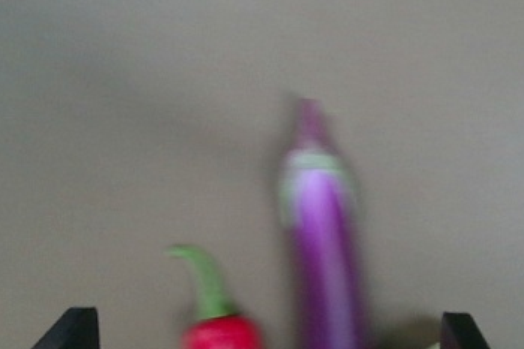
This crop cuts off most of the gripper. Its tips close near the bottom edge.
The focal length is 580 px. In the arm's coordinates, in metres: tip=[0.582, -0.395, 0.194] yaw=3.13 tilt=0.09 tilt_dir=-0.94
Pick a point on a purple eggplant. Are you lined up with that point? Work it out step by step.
Purple eggplant: pixel (318, 202)
Where the gripper would land: (304, 231)
Error right in the picture ≈ 0.008 m
Error up in the picture ≈ 0.016 m
Picture right, in the arm's axes = (cos(yaw), sin(yaw)) = (cos(3.13), sin(3.13)) = (-1.000, 0.012)
Picture up, in the arm's axes = (-sin(yaw), cos(yaw)) = (-0.012, -1.000)
Move = error right × picture right + error up × picture up = 0.008 × (-1.000, 0.012) + 0.016 × (-0.012, -1.000) = (-0.008, -0.016) m
Target = tip + move = (0.582, -0.395) + (-0.008, -0.016) = (0.574, -0.411) m
Length of the move = √((-0.008)² + (-0.016)²) = 0.018 m
Lined up (within 0.02 m)? 0.018 < 0.02, so yes
